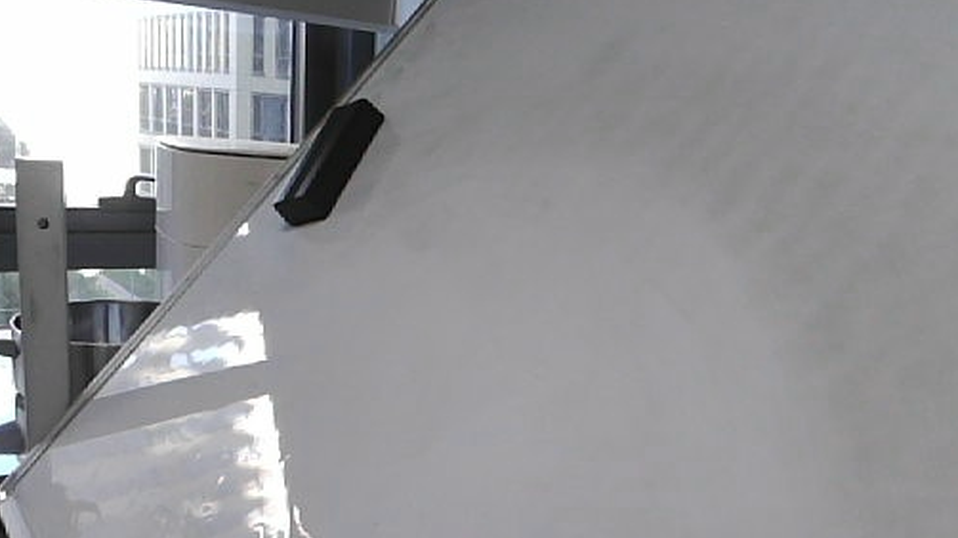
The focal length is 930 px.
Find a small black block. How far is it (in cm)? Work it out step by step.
Location: (331, 161)
Endpoints: (290, 223), (362, 100)
Span in the image = √((362 − 290)² + (223 − 100)²) = 143 px
Actual span ≈ 12.1 cm
Distance = focal length × actual span ÷ span in the image = 930 × 12.1 ÷ 143 = 78.7 cm
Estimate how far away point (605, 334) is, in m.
0.479
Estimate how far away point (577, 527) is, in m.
0.422
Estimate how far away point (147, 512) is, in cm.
66.9
